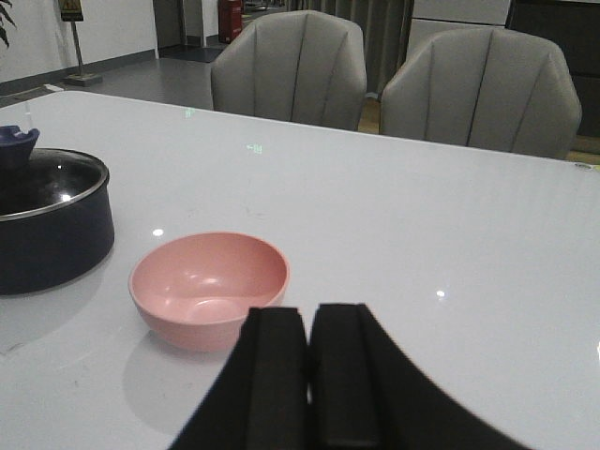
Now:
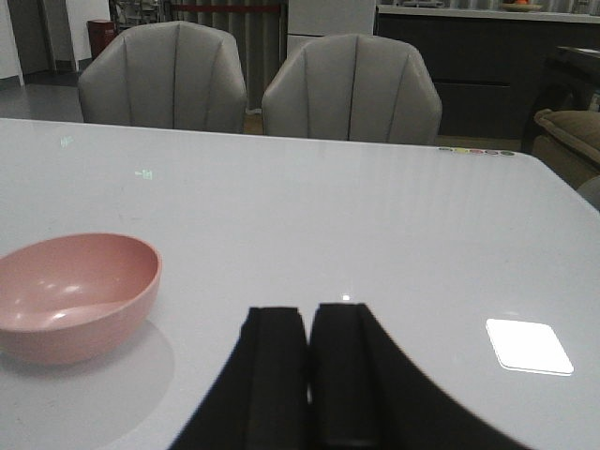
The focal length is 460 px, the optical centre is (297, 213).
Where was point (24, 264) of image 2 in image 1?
[175, 256]
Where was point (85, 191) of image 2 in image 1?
[218, 182]
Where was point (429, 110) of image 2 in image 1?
[567, 115]
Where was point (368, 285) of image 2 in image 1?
[484, 315]
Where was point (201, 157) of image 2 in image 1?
[320, 154]
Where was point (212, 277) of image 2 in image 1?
[328, 284]
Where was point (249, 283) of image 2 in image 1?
[363, 295]
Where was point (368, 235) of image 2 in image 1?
[487, 259]
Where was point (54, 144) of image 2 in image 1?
[191, 132]
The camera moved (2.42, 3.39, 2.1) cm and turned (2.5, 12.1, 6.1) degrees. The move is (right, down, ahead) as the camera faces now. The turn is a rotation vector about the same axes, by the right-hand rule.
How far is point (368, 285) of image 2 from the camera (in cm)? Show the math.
In image 1: (484, 315)
Lens distortion: small
Without the rotation = (484, 315) rotated by (-2.5, -12.1, -6.1) degrees = (390, 315)
Parallax in y = 315 - 285 = 30 px
Pixels from centre = 315 - 213 = 102 px
Depth = (focal length × move down - pixels from centre × move ahead) / parallax = (460 × 3.39 - 102 × 2.1) / 30 = (1559.4 - 214.2) / 30 = 1345.2 / 30 = 44.8 cm
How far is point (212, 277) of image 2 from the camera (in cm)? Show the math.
In image 1: (328, 284)
Lens distortion: small
Without the rotation = (328, 284) rotated by (-2.5, -12.1, -6.1) degrees = (239, 307)
Parallax in y = 307 - 277 = 30 px
Pixels from centre = 307 - 213 = 94 px
Depth = (focal length × move down - pixels from centre × move ahead) / parallax = (460 × 3.39 - 94 × 2.1) / 30 = (1559.4 - 197.4) / 30 = 1362 / 30 = 45.4 cm
